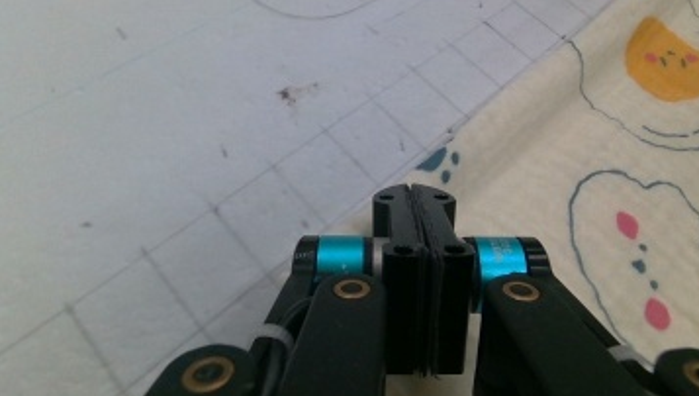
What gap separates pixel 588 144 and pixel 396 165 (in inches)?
2.61

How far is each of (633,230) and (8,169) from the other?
17.6 centimetres

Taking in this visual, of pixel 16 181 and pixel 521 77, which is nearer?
pixel 16 181

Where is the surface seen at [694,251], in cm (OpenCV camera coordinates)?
(10.4, 1.6, 12.2)

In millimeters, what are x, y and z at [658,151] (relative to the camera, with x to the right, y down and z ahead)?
(104, -16, 138)

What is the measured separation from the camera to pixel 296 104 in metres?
0.133

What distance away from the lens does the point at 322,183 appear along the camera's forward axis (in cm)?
12.2

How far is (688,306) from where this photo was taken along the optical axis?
0.115 m

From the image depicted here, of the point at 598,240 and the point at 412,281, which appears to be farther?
the point at 598,240

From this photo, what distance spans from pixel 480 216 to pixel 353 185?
0.119 feet

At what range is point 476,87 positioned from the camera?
0.143 meters

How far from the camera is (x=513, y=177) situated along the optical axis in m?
0.128

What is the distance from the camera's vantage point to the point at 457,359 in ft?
0.239

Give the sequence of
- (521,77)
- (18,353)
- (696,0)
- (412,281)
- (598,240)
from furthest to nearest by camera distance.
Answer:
1. (696,0)
2. (521,77)
3. (598,240)
4. (18,353)
5. (412,281)

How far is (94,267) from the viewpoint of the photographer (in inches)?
4.17

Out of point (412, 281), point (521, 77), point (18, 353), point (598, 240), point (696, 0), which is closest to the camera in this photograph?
point (412, 281)

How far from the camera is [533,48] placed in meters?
0.154

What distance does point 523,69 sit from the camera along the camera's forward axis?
0.149 m

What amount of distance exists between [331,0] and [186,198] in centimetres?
9.0

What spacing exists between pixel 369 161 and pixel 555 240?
0.059 m

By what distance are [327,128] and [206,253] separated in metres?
0.051

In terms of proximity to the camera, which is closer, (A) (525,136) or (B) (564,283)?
(B) (564,283)

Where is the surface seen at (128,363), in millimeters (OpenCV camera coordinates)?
(-50, 37, 97)
